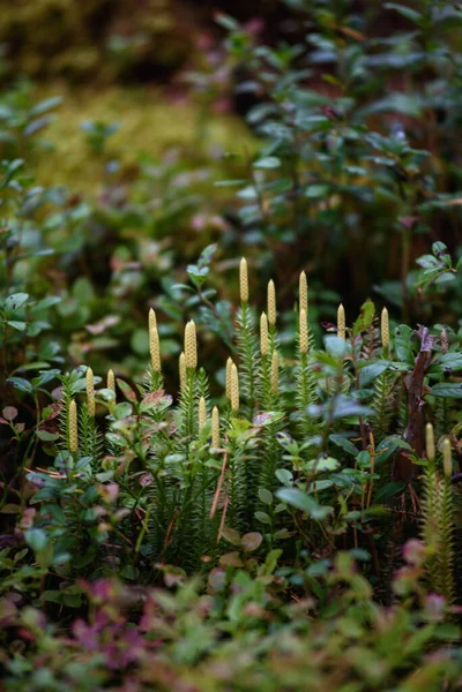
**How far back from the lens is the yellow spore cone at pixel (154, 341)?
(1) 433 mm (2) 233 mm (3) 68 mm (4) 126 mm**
(1)

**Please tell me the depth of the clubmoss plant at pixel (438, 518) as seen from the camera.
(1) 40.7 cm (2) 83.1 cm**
(1)

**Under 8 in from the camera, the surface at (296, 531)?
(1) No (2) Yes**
(1)

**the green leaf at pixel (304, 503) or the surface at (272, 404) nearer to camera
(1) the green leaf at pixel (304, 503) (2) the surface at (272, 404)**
(1)

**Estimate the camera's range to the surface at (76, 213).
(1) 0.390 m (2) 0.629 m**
(2)

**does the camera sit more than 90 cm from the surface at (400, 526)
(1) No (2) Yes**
(1)

